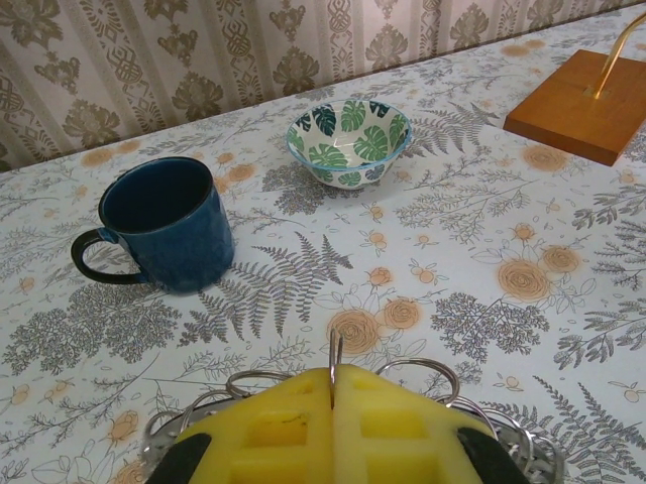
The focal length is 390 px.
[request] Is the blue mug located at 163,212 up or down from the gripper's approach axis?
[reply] down
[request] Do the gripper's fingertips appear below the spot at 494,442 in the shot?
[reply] Nope
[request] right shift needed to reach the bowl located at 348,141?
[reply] Yep
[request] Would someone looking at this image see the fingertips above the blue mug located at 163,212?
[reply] Nope
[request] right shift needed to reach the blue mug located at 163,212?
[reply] Nope
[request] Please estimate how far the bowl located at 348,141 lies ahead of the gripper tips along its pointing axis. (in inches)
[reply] 14.9
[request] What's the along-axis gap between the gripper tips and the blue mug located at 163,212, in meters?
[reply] 0.254
